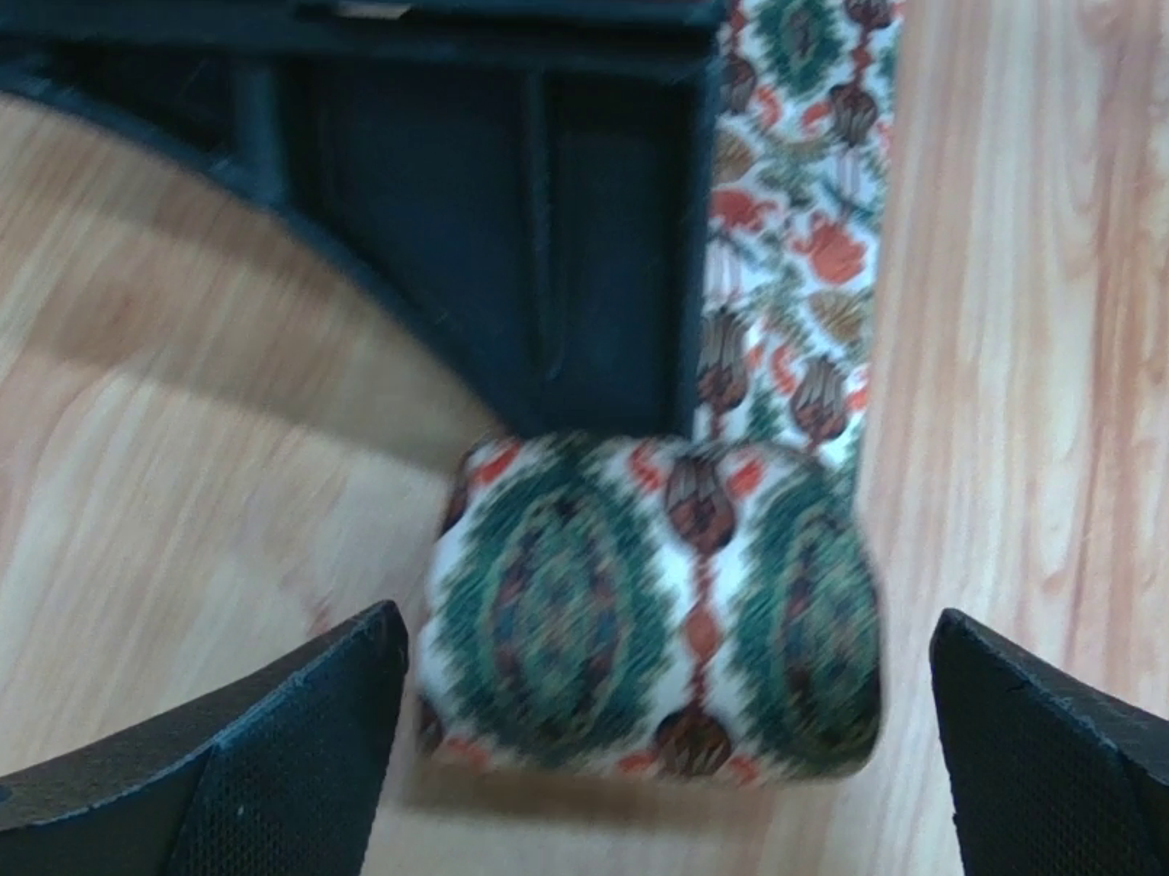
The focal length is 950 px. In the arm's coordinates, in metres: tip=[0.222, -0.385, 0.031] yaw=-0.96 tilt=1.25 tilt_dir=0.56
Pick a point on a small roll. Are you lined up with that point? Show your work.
Small roll: at (652, 634)
Spot straight below the gripper: (664, 638)
Error right in the image ~ -0.007 m
Error up in the image ~ -0.007 m
Image right, in the arm's axes = (cos(yaw), sin(yaw)) = (cos(-0.96), sin(-0.96)) = (0.574, -0.819)
Image up, in the arm's axes = (-sin(yaw), cos(yaw)) = (0.819, 0.574)
Move = error right * image right + error up * image up = -0.007 * (0.574, -0.819) + (-0.007) * (0.819, 0.574) = (-0.010, 0.002) m
Target = tip + move = (0.222, -0.385) + (-0.010, 0.002) = (0.212, -0.383) m
Length of the move = sqrt((-0.010)**2 + 0.002**2) = 0.010 m
Lined up (within 0.02 m)? 0.010 < 0.02, so yes
